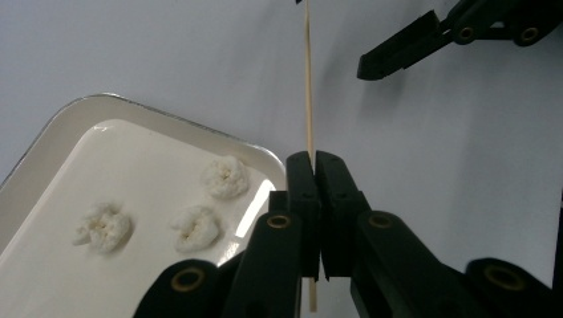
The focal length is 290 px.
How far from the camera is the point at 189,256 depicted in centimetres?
15.0

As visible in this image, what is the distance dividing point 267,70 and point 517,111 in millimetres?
149

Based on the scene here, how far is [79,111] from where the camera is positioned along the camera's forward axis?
170mm

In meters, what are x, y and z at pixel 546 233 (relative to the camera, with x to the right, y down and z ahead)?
(0.131, 0.037, 0.142)

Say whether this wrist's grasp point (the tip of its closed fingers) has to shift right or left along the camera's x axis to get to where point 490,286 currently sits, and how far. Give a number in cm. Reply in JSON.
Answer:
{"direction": "right", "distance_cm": 2.8}

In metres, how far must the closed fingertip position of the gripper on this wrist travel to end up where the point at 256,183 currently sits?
0.052

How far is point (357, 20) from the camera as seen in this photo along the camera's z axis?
0.195 metres

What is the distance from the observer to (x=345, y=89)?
0.585 ft

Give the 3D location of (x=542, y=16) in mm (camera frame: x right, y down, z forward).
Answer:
(102, -56, 112)

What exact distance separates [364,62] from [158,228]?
13.9 centimetres

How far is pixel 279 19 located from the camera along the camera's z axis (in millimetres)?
201

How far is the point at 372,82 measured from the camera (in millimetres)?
178

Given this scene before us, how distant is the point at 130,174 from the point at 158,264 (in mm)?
55

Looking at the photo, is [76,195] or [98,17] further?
[98,17]

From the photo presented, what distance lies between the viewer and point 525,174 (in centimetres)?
15.2

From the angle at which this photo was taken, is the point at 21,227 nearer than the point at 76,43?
Yes

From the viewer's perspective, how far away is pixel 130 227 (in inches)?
6.21

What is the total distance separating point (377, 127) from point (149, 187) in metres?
0.136

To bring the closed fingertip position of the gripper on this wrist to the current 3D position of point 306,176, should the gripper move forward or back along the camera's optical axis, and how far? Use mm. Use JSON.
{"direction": "back", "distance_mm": 28}

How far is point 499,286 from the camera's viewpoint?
5.1 centimetres

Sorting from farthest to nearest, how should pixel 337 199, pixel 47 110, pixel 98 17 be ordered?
pixel 98 17 → pixel 47 110 → pixel 337 199

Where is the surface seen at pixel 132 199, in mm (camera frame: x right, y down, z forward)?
(-85, 23, 163)

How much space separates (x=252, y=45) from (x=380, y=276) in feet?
0.579

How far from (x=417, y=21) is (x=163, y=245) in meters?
0.168

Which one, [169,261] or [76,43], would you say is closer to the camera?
[169,261]

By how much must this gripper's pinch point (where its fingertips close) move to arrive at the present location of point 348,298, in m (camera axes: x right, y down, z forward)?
(0.023, 0.060, 0.026)

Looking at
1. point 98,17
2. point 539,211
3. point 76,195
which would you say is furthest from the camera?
point 98,17
